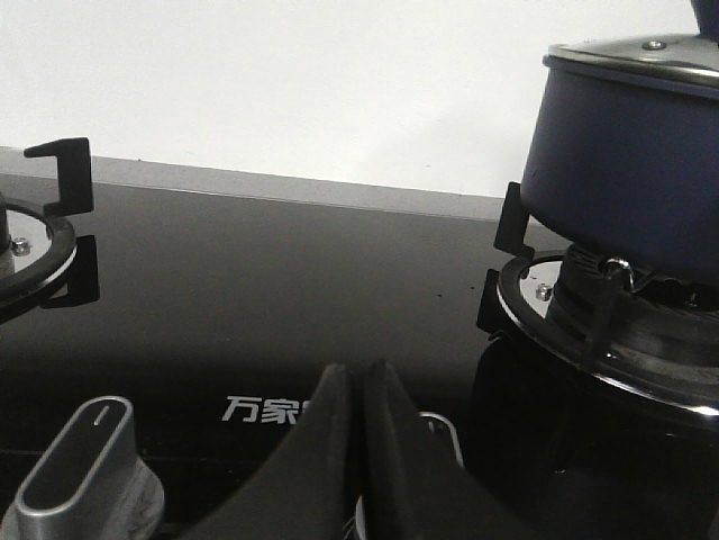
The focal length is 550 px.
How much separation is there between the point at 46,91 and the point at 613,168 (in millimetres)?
485

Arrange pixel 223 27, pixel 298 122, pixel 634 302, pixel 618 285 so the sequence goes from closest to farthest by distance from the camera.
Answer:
1. pixel 618 285
2. pixel 634 302
3. pixel 223 27
4. pixel 298 122

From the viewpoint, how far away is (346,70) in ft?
1.70

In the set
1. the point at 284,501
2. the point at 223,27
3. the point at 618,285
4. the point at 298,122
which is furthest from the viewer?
the point at 298,122

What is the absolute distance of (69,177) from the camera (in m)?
0.36

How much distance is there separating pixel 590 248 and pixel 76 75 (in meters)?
0.46

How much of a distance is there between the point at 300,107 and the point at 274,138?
4.0 centimetres

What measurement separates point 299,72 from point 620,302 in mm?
353

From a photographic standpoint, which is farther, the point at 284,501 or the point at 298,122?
the point at 298,122

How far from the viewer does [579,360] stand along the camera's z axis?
0.28 metres

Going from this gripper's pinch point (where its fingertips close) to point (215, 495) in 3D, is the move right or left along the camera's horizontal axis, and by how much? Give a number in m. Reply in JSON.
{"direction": "left", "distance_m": 0.050}

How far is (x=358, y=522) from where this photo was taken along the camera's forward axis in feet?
0.55

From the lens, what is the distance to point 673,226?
0.805ft

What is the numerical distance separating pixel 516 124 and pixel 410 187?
4.73 inches

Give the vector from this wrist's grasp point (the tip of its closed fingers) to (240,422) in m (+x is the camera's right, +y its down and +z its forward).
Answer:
(-0.049, 0.039, 0.113)

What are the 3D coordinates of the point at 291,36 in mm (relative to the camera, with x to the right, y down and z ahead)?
(-62, -191, 504)

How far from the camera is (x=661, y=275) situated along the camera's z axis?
0.27 m

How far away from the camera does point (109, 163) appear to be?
20.60 inches

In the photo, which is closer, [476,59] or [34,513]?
[34,513]

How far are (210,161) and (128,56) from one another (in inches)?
4.51

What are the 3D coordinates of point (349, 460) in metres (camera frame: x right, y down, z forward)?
(-0.002, 0.035, 0.091)

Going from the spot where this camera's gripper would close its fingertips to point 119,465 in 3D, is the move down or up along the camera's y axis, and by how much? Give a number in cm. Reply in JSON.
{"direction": "down", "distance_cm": 2.9}

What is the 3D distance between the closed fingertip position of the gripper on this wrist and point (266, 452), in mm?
115

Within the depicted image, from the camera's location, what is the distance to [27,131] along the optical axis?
52.2cm

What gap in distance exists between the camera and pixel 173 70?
508mm

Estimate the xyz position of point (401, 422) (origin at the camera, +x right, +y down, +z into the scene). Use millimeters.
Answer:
(7, 28, 89)

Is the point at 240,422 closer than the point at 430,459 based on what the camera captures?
No
